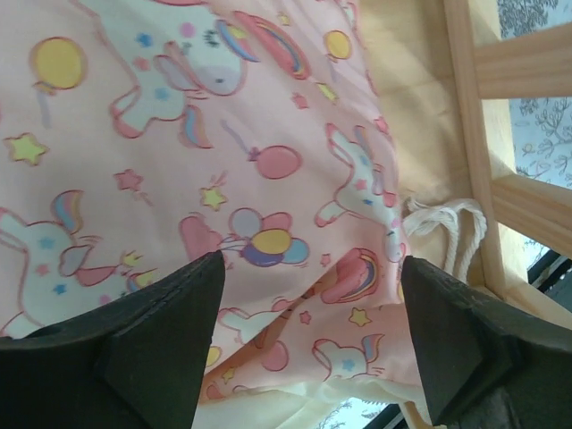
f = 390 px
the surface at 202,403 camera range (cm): 17.6
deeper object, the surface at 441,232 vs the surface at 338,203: surface at 441,232
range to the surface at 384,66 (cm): 21.1
